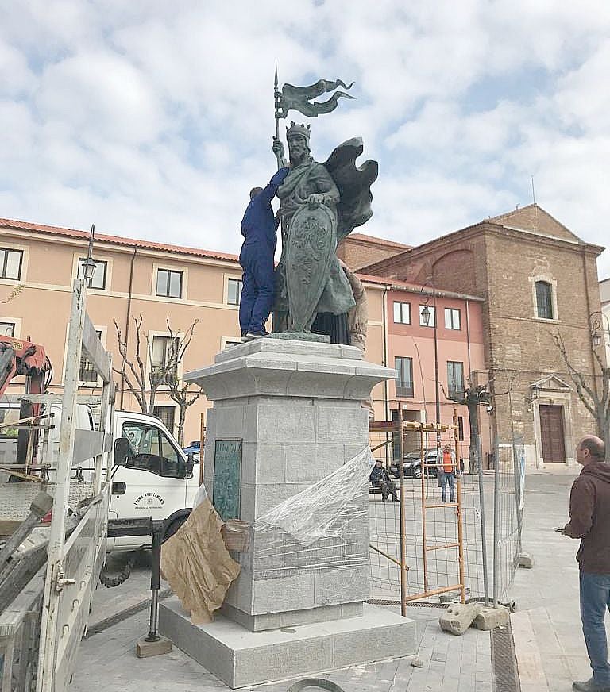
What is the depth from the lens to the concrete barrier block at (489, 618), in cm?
530.7
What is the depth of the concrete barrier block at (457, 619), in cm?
511.3
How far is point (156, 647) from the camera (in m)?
4.395
